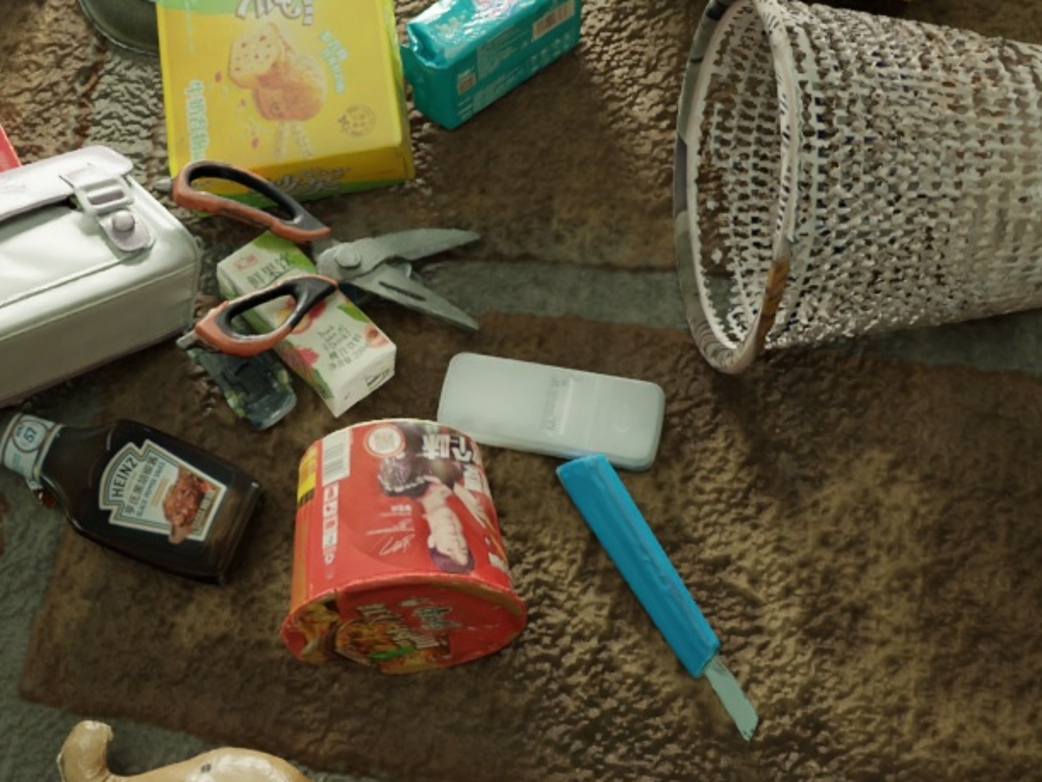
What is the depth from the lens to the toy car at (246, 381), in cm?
101.2
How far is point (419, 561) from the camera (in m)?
0.843
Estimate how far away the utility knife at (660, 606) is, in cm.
90.5
